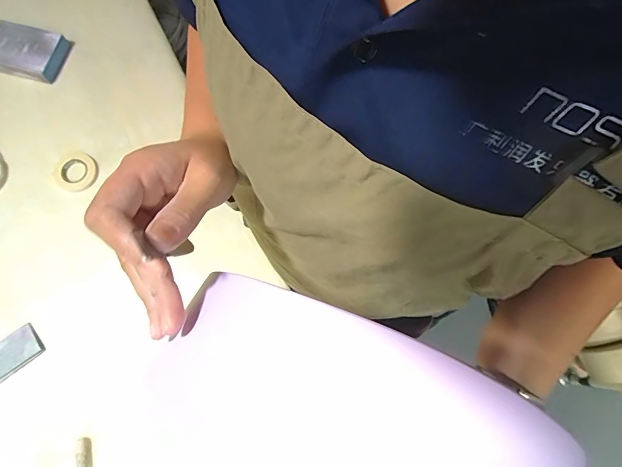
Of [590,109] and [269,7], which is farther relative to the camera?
[269,7]

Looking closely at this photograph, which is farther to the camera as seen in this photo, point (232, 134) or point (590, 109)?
point (232, 134)

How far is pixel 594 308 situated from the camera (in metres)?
0.322

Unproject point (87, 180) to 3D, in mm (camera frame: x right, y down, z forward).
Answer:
(-299, -70, 481)

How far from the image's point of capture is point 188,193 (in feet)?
0.664

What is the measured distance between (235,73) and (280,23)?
1.33 inches

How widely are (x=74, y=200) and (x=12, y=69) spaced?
206mm

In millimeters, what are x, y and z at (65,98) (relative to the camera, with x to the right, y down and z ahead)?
(-350, -193, 511)

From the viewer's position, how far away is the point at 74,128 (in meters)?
0.503

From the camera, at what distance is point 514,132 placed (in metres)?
0.153

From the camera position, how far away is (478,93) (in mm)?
150

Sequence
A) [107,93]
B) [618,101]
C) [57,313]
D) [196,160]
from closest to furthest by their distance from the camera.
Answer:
1. [618,101]
2. [196,160]
3. [57,313]
4. [107,93]

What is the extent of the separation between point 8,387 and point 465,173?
1.700ft

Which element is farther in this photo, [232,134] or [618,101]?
[232,134]

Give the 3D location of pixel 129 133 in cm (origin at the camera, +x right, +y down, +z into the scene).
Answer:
(-26.2, -14.4, 52.5)

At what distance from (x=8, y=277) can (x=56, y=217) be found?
0.298 ft

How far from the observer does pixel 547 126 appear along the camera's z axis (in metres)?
0.150

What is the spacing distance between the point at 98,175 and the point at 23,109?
148mm

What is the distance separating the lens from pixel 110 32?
0.552 m

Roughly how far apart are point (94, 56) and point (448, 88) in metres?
0.575

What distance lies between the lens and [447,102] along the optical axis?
0.156 meters

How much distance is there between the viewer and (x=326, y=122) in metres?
0.176

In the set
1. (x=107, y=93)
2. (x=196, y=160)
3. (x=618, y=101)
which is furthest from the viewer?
(x=107, y=93)
